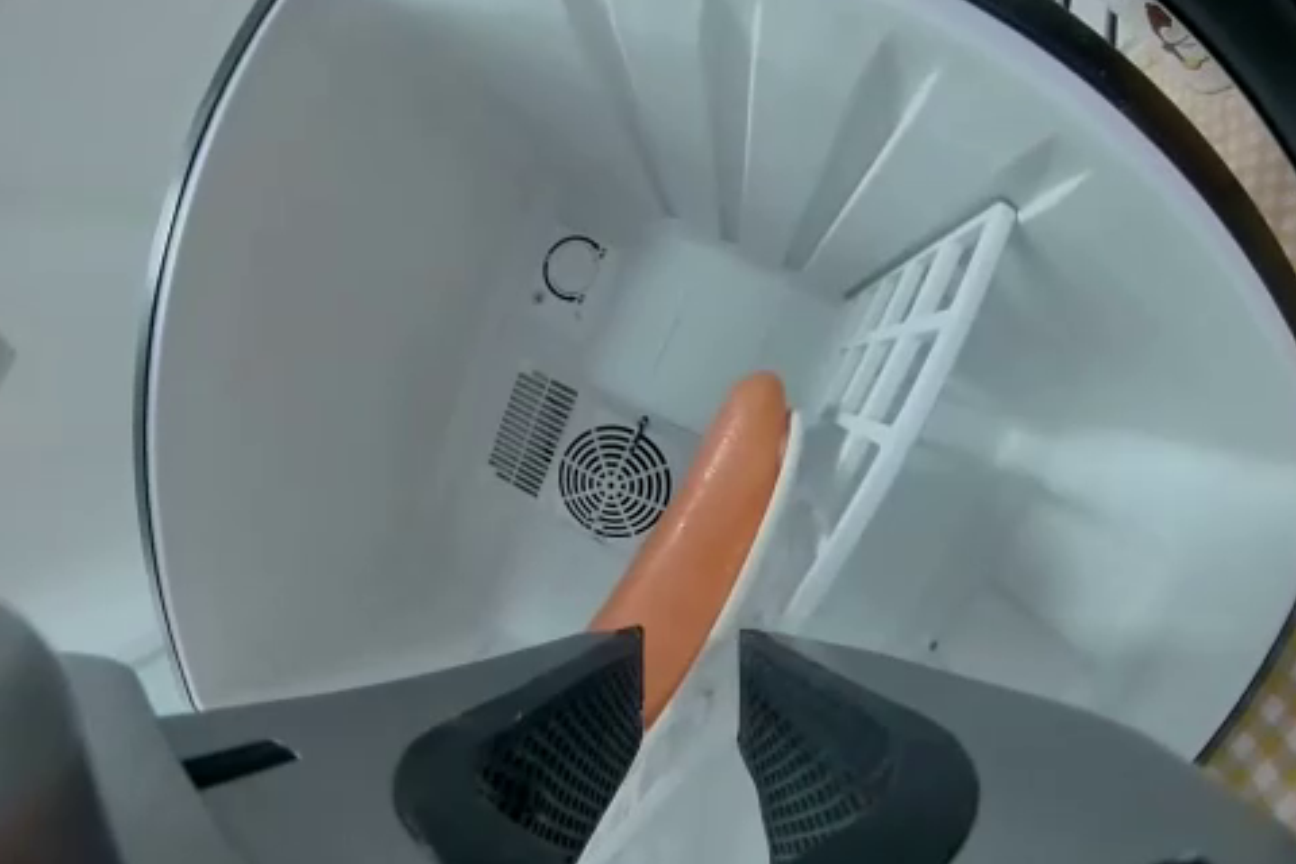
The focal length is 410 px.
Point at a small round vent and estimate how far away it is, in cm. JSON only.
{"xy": [614, 476], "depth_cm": 27.4}
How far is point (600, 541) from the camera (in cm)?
28.9
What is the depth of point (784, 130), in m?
0.106
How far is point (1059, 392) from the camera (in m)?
0.173
